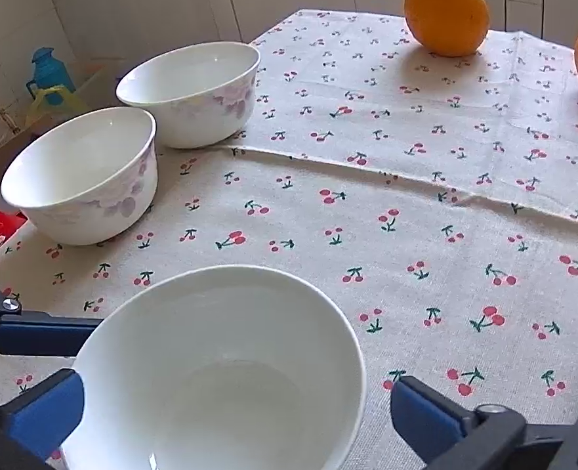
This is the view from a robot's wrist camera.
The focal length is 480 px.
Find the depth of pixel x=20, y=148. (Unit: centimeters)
99.2
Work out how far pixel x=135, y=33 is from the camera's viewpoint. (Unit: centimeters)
155.9
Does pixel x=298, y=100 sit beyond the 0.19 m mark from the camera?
Yes.
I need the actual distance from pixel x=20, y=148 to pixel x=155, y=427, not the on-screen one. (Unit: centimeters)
103.7
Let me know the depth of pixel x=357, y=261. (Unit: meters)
0.262
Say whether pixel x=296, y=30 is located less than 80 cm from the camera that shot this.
Yes.
